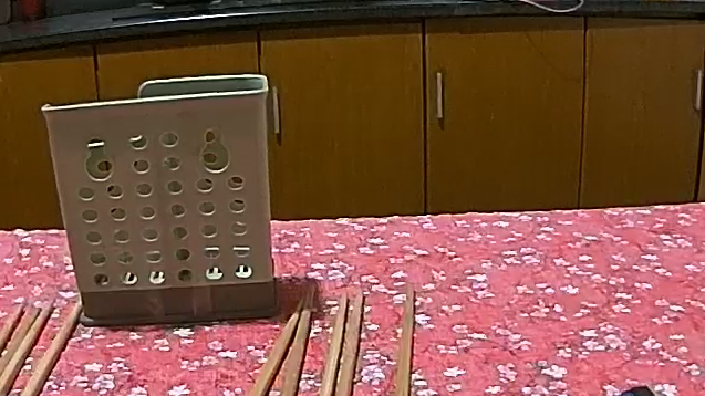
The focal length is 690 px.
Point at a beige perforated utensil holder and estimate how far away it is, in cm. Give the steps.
Location: (169, 216)
Opposite edges: (59, 206), (270, 196)
Span in the image = √((270 - 59)² + (206 - 196)²) = 211 px
Physical span ≈ 12.9 cm
Distance from the camera = focal length × physical span / span in the image = 690 × 12.9 / 211 = 42.2 cm
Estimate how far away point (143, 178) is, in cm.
39.1
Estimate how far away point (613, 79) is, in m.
1.593
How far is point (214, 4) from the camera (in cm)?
160.5
